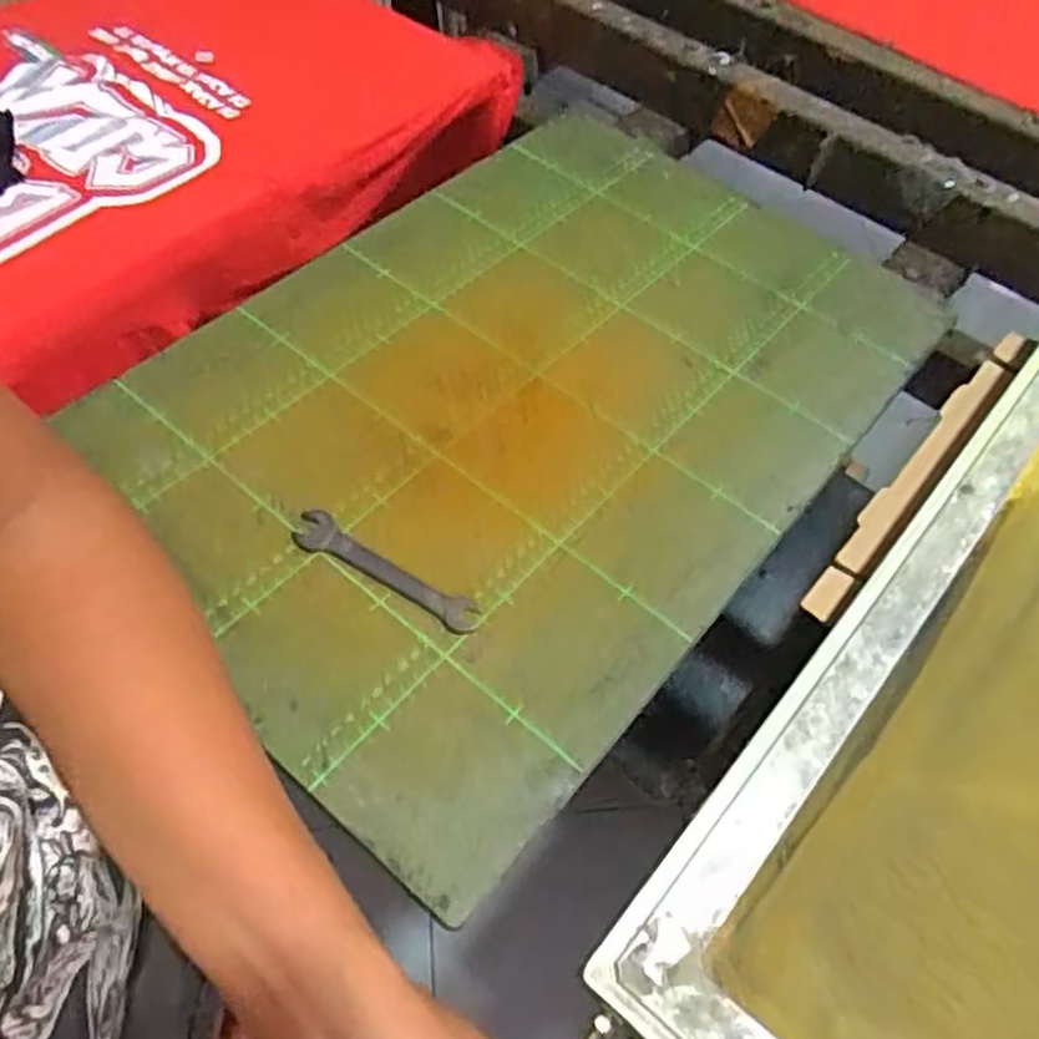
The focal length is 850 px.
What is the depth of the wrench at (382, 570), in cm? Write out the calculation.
Opposite edges: (296, 522), (478, 624)
Actual size across the line of sight ≈ 12.1 cm
Apparent size = √((478 - 296)² + (624 - 522)²) = 209 px
Distance from the camera = focal length × actual size / apparent size = 850 × 12.1 / 209 = 49.2 cm
